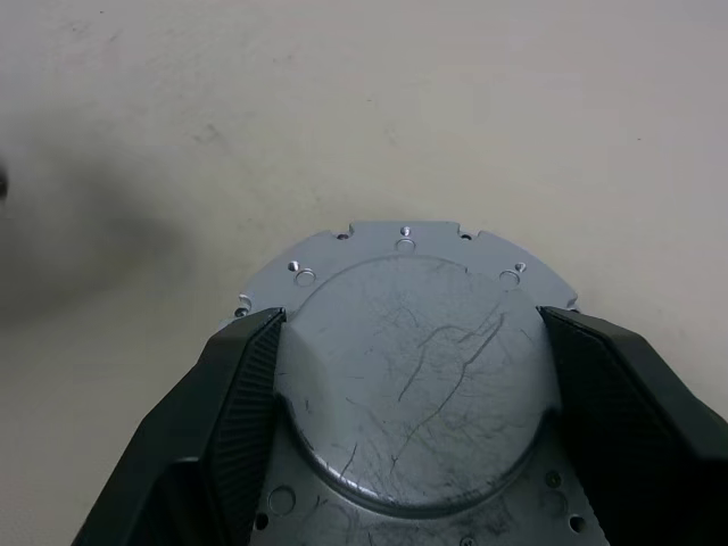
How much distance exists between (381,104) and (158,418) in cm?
14.7

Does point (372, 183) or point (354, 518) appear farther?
point (372, 183)

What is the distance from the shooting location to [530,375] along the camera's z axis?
86 millimetres

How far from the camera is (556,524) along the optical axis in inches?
2.93

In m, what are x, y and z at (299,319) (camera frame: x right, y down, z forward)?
(-0.013, 0.009, 0.095)

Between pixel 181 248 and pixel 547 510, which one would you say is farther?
pixel 181 248

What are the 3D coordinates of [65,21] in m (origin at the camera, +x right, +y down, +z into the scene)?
(-0.124, -0.106, 0.183)

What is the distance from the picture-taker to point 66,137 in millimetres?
155

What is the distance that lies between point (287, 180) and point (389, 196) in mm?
36

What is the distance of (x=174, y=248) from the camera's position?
0.14 meters

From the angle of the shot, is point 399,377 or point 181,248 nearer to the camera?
point 399,377

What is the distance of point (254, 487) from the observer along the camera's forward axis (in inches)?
2.88

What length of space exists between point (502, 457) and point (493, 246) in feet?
0.17

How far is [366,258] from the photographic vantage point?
10.6 cm

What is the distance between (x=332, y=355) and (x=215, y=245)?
0.07 metres

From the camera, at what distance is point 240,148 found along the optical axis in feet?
0.52

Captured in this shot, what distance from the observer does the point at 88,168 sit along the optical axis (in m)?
0.15

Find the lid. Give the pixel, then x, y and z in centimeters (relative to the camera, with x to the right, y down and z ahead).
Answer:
(411, 375), at (1.0, 2.0, 8.7)
